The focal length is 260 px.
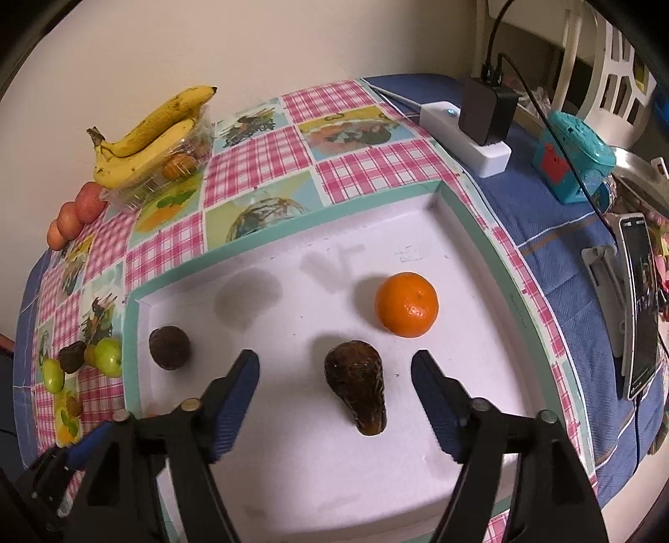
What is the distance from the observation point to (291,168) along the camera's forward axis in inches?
9.42

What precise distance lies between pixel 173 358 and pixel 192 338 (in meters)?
0.030

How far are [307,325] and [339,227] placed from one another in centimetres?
8.0

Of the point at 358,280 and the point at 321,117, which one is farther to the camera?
the point at 321,117

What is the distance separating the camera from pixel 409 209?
19.9 cm

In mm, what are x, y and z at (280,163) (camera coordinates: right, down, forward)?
(-56, -132, 246)

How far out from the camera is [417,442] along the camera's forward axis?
133 mm

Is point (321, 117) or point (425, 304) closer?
point (425, 304)

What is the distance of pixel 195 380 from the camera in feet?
0.556

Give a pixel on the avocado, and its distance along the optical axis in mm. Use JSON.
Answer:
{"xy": [358, 386], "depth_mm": 127}

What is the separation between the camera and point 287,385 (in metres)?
0.161

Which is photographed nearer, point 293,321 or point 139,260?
point 293,321

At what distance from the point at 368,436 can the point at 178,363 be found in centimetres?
14.4

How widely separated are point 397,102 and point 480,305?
0.310 metres

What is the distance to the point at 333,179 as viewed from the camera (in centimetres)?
22.4

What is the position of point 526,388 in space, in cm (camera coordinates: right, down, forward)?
(13.4, 7.0, 13.0)

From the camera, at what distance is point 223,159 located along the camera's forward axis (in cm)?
28.4

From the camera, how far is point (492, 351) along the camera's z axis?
14.8cm
